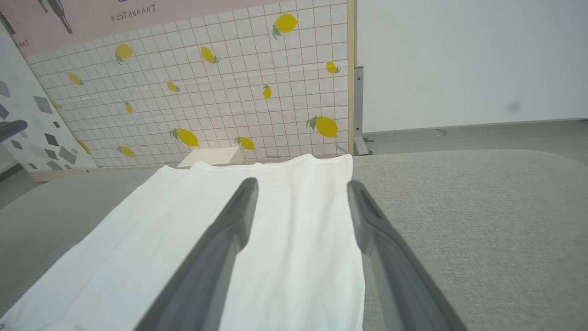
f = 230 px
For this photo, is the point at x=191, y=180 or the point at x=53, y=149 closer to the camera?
point at x=191, y=180
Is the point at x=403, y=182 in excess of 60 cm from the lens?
No.
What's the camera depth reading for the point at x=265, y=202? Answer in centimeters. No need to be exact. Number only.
30
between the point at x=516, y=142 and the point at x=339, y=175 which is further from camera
point at x=516, y=142
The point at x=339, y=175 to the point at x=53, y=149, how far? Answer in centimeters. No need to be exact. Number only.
152
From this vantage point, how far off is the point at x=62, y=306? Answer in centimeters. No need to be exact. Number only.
21
